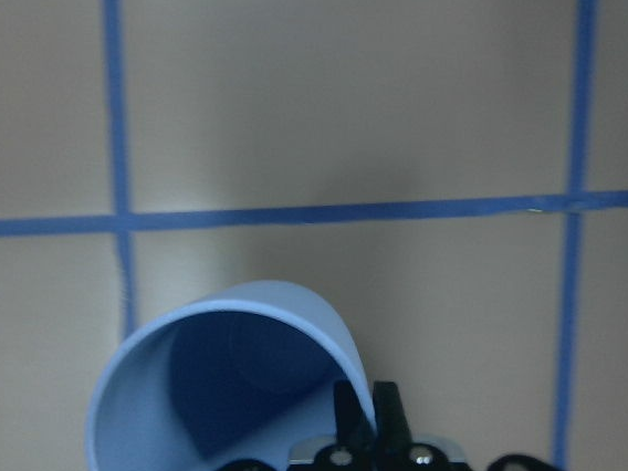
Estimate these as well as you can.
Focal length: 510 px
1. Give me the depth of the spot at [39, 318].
The camera is 28.9 cm from the spot at [39, 318].
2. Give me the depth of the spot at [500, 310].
The camera is 28.0 cm from the spot at [500, 310].
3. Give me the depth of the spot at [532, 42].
The camera is 26.2 cm from the spot at [532, 42].
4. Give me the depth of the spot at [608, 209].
The camera is 27.2 cm from the spot at [608, 209].
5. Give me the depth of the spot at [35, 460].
The camera is 30.0 cm from the spot at [35, 460].
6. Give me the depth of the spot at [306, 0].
The camera is 26.3 cm from the spot at [306, 0].
